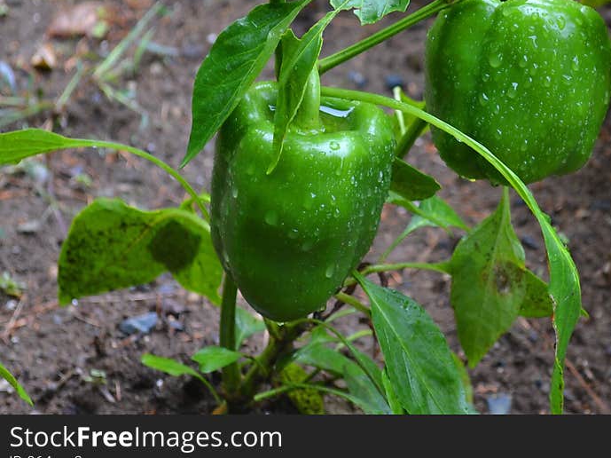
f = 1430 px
Q1. Report the depth value at the green leaf at column 561, row 306. Measure in millimeters.
A1. 586mm

Q2. please estimate depth for the leaf with dark spot at column 493, row 284
Measure in millimeters.
A2. 723mm

Q3. Camera distance of the plant stem at column 442, row 5? Measure in millimeters.
A3. 623mm

